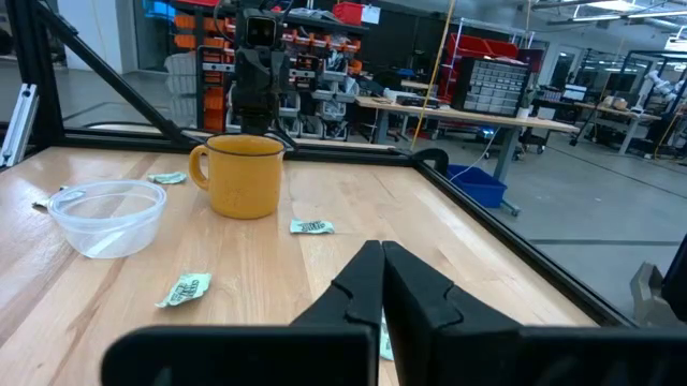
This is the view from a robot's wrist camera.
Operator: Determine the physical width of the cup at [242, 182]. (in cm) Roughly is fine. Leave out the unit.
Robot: 13
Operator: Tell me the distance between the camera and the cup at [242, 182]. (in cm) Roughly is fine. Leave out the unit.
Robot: 46
